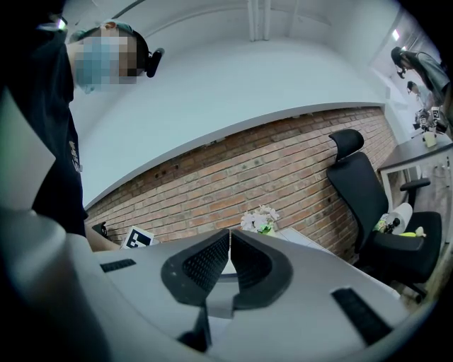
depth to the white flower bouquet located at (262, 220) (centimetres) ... 46.3
